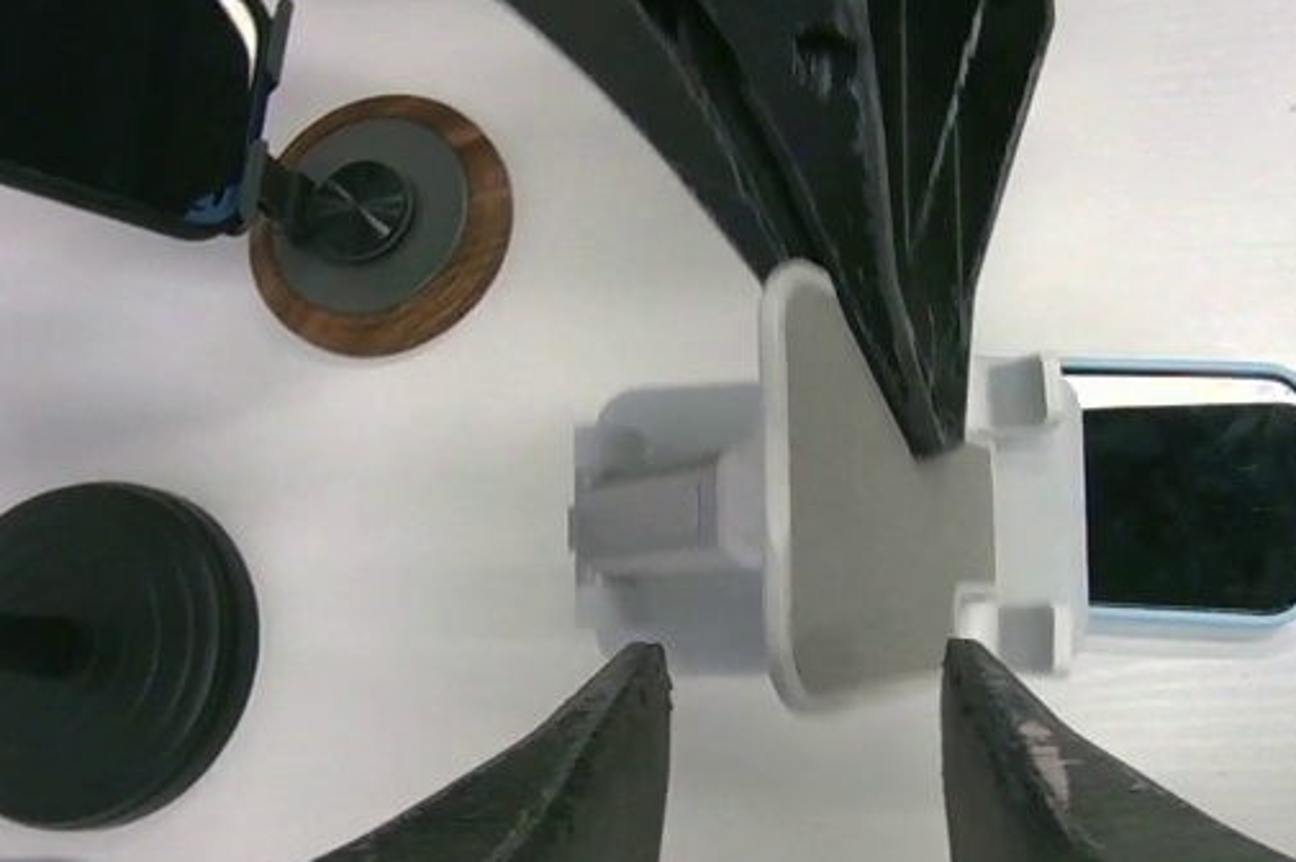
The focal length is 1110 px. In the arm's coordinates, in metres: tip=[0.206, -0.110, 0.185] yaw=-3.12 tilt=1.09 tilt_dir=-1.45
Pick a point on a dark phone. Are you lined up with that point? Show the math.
Dark phone: at (26, 44)
Spot straight below the gripper: (806, 669)
Error right in the picture ≈ -0.200 m
Error up in the picture ≈ 0.155 m
Picture right, in the arm's axes = (cos(yaw), sin(yaw)) = (cos(-3.12), sin(-3.12)) = (-1.000, -0.022)
Picture up, in the arm's axes = (-sin(yaw), cos(yaw)) = (0.022, -1.000)
Move = error right · picture right + error up · picture up = -0.200 · (-1.000, -0.022) + 0.155 · (0.022, -1.000) = (0.203, -0.151) m
Target = tip + move = (0.206, -0.110) + (0.203, -0.151) = (0.409, -0.261) m
Distance to move = √(0.203² + (-0.151)²) = 0.253 m
Lined up (within 0.02 m)? 0.253 ≥ 0.02, so no
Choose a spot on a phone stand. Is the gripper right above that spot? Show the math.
Phone stand: at (85, 627)
Spot straight below the gripper: (806, 669)
Error right in the picture ≈ -0.258 m
Error up in the picture ≈ 0.027 m
Picture right, in the arm's axes = (cos(yaw), sin(yaw)) = (cos(-3.12), sin(-3.12)) = (-1.000, -0.022)
Picture up, in the arm's axes = (-sin(yaw), cos(yaw)) = (0.022, -1.000)
Move = error right · picture right + error up · picture up = -0.258 · (-1.000, -0.022) + 0.027 · (0.022, -1.000) = (0.259, -0.021) m
Target = tip + move = (0.206, -0.110) + (0.259, -0.021) = (0.465, -0.131) m
Distance to move = √(0.259² + (-0.021)²) = 0.260 m
Lined up (within 0.02 m)? 0.260 ≥ 0.02, so no
